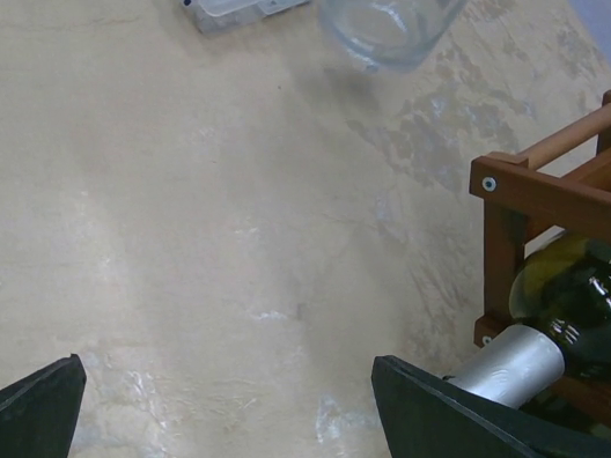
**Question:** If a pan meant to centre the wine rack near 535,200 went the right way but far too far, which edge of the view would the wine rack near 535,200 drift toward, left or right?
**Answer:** Left.

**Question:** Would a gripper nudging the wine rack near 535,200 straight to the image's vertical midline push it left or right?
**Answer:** Left.

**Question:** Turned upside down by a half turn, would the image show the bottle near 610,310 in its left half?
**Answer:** Yes.

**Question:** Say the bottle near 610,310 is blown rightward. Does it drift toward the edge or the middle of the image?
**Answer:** The edge.

